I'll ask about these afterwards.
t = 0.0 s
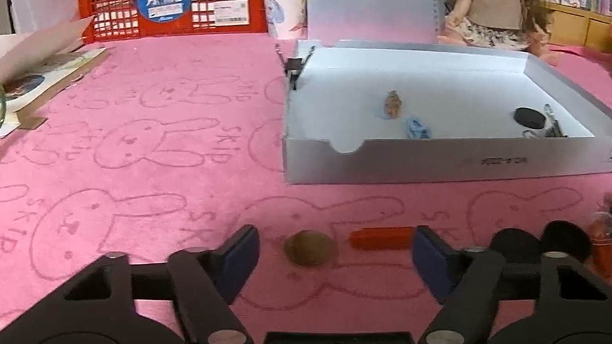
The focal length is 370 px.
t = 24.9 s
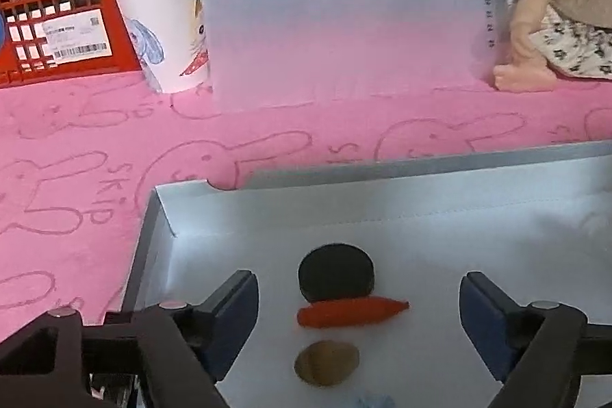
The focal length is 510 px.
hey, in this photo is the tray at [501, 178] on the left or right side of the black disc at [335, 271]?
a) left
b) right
b
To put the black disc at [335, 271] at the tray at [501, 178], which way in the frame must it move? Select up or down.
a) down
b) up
b
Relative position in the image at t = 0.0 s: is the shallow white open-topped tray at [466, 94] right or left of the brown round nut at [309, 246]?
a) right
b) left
a
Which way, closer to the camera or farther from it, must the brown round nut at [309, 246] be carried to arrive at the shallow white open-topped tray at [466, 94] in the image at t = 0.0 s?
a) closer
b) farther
b
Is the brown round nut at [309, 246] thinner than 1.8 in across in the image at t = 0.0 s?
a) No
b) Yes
b
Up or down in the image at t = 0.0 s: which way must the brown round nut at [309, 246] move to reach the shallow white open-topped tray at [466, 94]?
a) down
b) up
b
